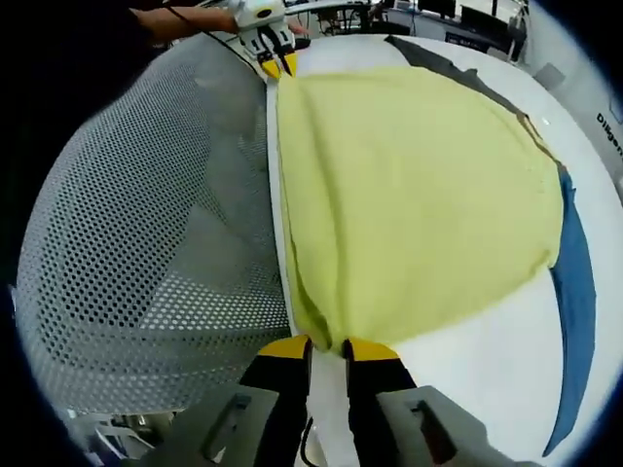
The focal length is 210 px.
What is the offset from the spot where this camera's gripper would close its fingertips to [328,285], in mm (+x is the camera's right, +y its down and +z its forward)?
(-8, -28, 1)

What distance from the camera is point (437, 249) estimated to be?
0.130m

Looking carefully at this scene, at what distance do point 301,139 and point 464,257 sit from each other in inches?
6.98

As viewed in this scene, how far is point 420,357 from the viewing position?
11.1 centimetres

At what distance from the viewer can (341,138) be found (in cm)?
17.8

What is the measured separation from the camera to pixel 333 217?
5.83 inches

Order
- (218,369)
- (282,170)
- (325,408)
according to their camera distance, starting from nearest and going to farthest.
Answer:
(218,369)
(325,408)
(282,170)

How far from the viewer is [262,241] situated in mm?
157

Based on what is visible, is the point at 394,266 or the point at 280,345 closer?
the point at 280,345

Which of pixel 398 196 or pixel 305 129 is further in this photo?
pixel 305 129

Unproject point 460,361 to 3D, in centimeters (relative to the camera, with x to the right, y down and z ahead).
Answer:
(9.8, 8.5, 10.4)

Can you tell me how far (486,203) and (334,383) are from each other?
0.611 feet

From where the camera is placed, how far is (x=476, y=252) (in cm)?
12.3

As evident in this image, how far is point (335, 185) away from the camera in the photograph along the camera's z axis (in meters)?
0.158

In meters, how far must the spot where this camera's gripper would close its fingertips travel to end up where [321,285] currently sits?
0.031

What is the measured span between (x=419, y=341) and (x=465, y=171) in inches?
5.93

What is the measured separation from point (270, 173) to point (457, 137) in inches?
7.80

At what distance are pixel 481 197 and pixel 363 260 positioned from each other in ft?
0.402

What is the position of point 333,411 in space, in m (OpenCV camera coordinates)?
(0.007, 0.115, 0.106)

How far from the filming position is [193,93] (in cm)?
14.7

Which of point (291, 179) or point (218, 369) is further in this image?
point (291, 179)

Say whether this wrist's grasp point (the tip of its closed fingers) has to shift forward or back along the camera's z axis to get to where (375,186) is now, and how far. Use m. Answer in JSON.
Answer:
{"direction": "forward", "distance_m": 0.027}

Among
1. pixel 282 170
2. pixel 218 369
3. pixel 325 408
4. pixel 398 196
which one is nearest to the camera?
pixel 218 369

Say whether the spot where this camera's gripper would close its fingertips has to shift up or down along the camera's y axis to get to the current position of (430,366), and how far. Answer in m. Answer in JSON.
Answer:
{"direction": "down", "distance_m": 0.029}

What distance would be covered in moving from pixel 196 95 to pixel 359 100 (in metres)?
0.192

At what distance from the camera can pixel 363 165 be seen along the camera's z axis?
0.534ft

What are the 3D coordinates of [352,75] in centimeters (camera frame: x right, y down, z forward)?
(4.6, -25.9, 23.8)
